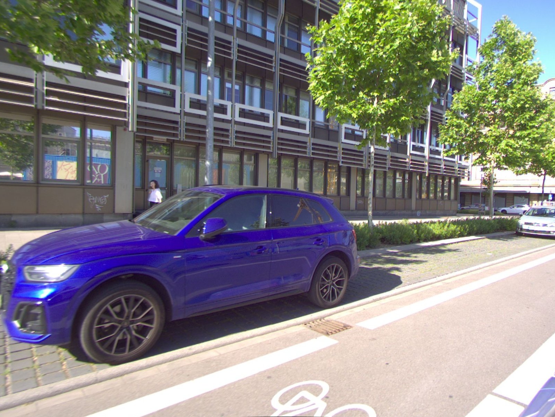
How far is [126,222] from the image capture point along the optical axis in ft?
13.4

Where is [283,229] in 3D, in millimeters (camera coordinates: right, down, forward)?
(82, 257, 4429)

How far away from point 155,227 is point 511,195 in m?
62.0

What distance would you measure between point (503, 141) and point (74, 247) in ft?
61.2

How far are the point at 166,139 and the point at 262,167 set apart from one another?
5362mm

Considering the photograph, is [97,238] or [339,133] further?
[339,133]

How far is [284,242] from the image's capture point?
14.3ft

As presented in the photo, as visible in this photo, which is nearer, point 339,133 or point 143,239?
point 143,239

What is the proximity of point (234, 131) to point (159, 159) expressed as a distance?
3.69 metres

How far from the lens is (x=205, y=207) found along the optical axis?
3.91 m

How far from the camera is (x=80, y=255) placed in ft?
10.1

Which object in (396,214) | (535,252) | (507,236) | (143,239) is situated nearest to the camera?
(143,239)

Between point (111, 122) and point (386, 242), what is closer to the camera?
point (386, 242)

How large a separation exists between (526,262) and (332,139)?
14600 mm

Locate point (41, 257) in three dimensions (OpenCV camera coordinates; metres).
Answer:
(-2.09, 0.42, 3.11)

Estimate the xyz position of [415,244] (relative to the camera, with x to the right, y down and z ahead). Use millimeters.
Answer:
(4422, 1104, 10946)

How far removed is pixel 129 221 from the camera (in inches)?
168

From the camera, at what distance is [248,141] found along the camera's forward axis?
55.7 feet

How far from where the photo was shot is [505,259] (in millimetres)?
9283

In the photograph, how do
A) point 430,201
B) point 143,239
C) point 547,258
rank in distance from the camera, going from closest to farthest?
point 143,239, point 547,258, point 430,201

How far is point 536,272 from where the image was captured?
7.54 meters

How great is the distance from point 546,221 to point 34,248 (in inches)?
735

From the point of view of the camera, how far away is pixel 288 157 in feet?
67.1
